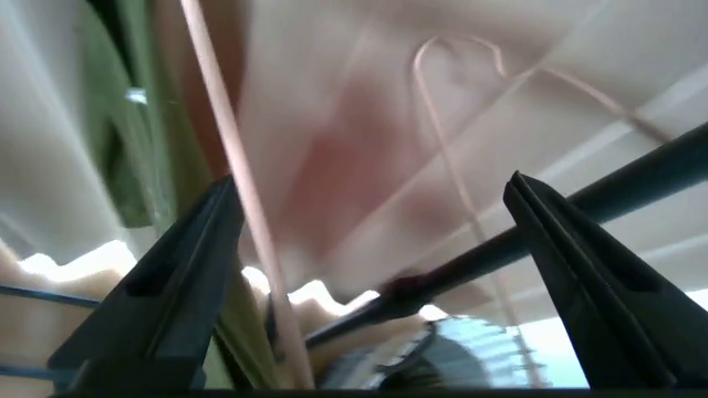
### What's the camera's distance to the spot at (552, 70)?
I'd estimate 341 millimetres.

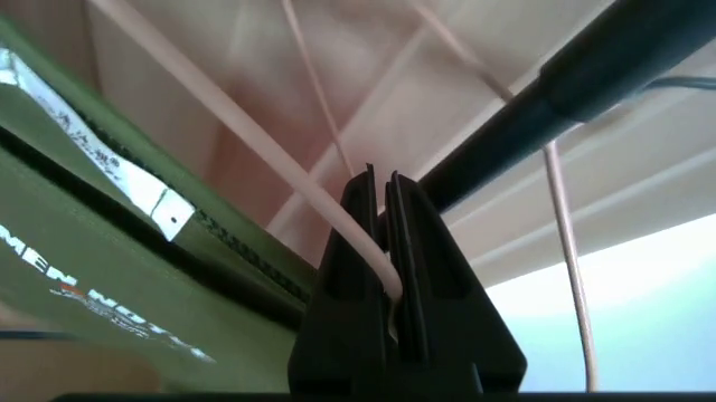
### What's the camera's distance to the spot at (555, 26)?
I'd estimate 329 millimetres.

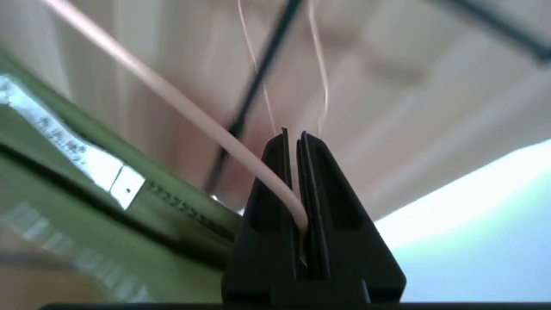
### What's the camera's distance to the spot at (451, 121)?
I'd estimate 750 millimetres.

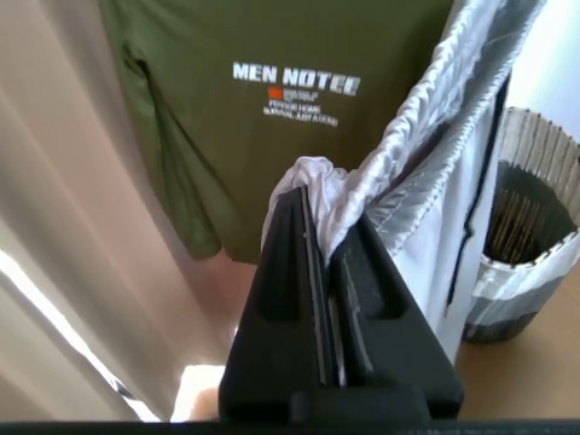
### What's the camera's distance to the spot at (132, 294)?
I'd estimate 731 millimetres.

